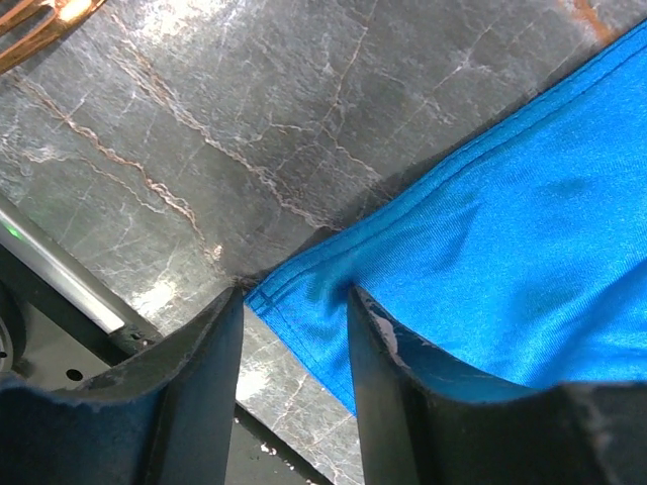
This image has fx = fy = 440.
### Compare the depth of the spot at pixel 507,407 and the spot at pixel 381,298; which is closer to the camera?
Depth-wise, of the spot at pixel 507,407 and the spot at pixel 381,298, the nearer is the spot at pixel 507,407.

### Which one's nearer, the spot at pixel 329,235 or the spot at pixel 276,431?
Of the two, the spot at pixel 329,235 and the spot at pixel 276,431, the one nearest the camera is the spot at pixel 329,235.

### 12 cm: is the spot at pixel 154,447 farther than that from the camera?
Nope

